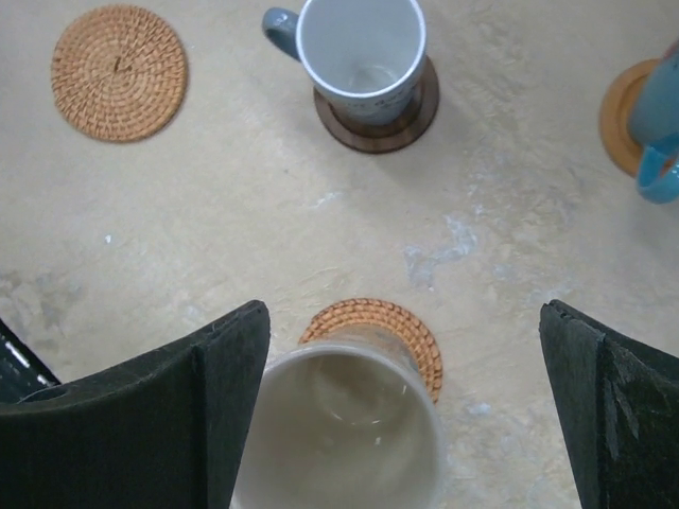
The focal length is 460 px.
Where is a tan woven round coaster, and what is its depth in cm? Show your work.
Position in the image: (118, 63)
Edges: (51, 73), (187, 73)
Span in the image = 187 - 51 = 136 px
Physical span: about 9.9 cm
Depth = focal length * physical span / span in the image = 460 * 9.9 / 136 = 33.5 cm
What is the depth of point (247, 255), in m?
0.333
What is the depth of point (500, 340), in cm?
33.3
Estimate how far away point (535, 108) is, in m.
0.335
